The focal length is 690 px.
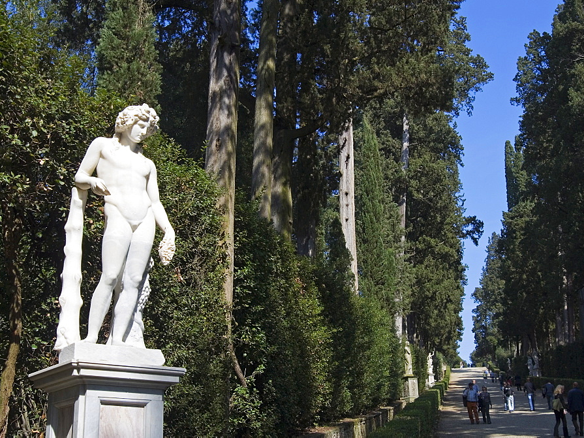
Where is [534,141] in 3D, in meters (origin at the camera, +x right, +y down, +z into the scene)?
(12.84, -4.11, 36.53)

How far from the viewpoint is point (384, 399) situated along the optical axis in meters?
23.2

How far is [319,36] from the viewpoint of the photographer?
1531 cm

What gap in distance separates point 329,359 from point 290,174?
14.3 feet

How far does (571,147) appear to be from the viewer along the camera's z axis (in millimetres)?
30050

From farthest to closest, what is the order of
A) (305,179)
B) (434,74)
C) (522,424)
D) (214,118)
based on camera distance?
(522,424)
(305,179)
(434,74)
(214,118)

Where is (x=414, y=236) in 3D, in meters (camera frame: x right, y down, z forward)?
(7.21, 1.04, 40.69)

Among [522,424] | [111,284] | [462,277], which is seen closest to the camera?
[111,284]

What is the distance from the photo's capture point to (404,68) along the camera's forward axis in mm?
15539

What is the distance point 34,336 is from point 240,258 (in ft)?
12.1

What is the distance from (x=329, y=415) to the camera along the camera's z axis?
15171mm

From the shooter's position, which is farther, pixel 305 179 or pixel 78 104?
pixel 305 179

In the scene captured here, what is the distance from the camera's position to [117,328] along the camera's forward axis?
532cm

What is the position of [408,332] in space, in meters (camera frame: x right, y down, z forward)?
(7.55, 7.33, 44.72)

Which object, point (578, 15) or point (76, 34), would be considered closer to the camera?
point (76, 34)

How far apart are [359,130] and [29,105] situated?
26.5m

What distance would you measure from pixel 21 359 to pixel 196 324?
202 cm

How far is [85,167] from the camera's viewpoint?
18.3ft

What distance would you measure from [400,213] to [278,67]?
23.8m

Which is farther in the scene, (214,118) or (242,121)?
(242,121)

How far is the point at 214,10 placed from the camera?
36.5 feet

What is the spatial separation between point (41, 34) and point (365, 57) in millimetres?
9339

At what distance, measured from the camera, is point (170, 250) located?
565 cm
